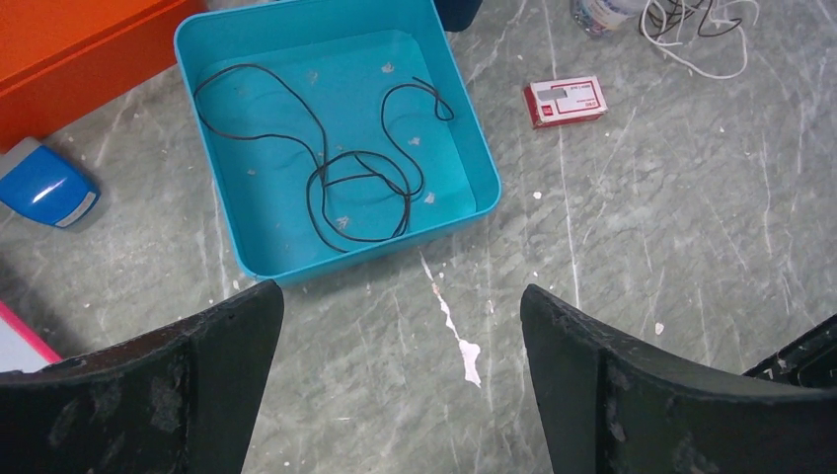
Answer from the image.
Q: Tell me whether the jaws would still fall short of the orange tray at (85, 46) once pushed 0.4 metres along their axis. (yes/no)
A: No
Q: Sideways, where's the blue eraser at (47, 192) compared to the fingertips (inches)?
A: left by 9.2
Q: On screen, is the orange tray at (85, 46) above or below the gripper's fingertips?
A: Above
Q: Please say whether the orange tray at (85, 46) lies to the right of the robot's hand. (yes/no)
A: No
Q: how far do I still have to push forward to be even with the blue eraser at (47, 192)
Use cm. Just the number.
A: 11.3
